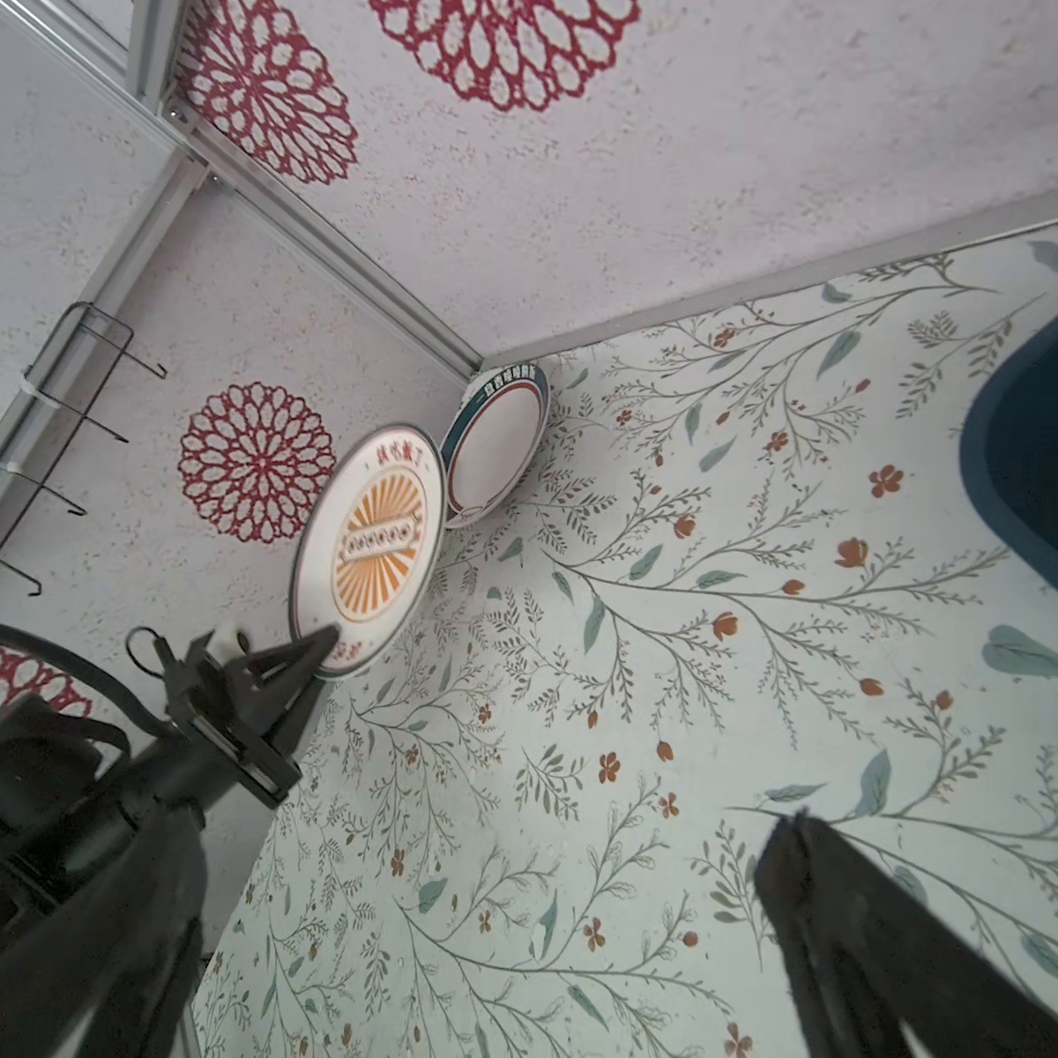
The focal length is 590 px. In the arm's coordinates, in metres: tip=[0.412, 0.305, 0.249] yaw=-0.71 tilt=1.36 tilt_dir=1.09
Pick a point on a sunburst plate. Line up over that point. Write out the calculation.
Sunburst plate: at (368, 549)
Spot straight below the gripper: (968, 1007)
Error right in the image ~ -0.231 m
Error up in the image ~ 0.271 m
Image right, in the arm's axes = (cos(yaw), sin(yaw)) = (cos(-0.71), sin(-0.71)) = (0.758, -0.652)
Image up, in the arm's axes = (-sin(yaw), cos(yaw)) = (0.652, 0.758)
Move = error right * image right + error up * image up = -0.231 * (0.758, -0.652) + 0.271 * (0.652, 0.758) = (0.002, 0.356) m
Goal = tip + move = (0.412, 0.305) + (0.002, 0.356) = (0.414, 0.661) m
Length of the move = sqrt(0.002**2 + 0.356**2) = 0.356 m
Lined up before moving (within 0.02 m)? 0.356 >= 0.02, so no
